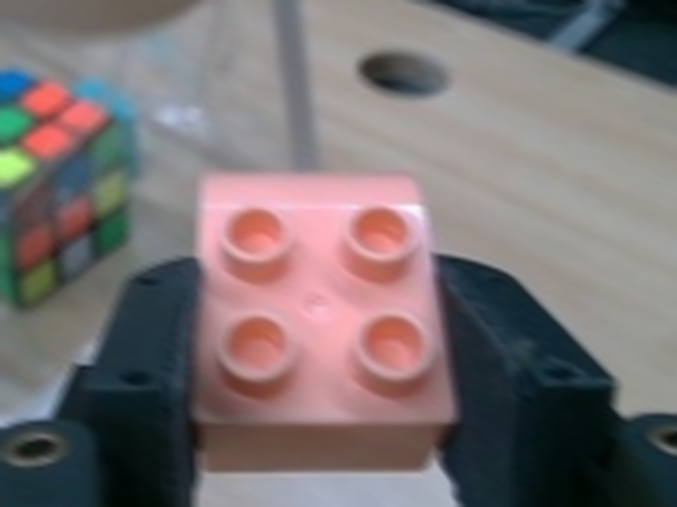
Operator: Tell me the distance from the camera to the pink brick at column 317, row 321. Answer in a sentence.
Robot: The depth is 3.8 in.
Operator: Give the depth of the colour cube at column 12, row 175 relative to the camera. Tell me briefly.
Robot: Depth: 9.2 in.
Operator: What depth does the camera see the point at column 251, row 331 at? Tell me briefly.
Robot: Somewhere near 3.6 in.
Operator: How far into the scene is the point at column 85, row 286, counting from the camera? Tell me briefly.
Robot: Estimated at 11.0 in.
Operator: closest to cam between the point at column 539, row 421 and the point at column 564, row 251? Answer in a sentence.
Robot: It looks like the point at column 539, row 421 is nearer.
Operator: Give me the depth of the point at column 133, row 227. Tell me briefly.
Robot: Around 12.0 in.
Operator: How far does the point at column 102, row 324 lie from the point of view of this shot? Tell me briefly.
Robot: Around 10.5 in.
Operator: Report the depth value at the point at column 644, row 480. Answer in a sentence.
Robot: It's 2.6 in away.
